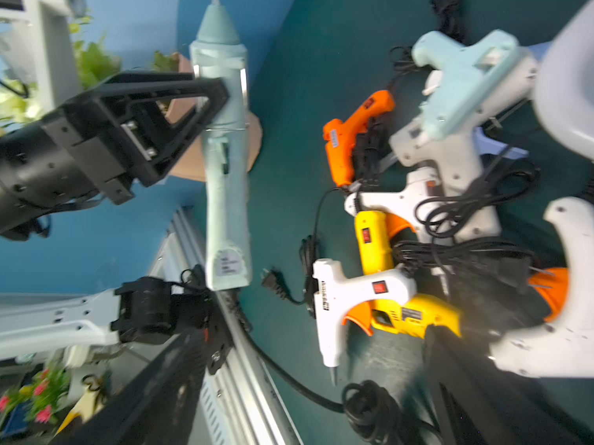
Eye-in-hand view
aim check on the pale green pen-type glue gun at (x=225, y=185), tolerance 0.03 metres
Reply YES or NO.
NO
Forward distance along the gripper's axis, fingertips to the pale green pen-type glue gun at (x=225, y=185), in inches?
4.5 inches
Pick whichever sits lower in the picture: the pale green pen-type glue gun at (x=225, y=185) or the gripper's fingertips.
the gripper's fingertips
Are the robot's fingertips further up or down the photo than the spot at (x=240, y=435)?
up
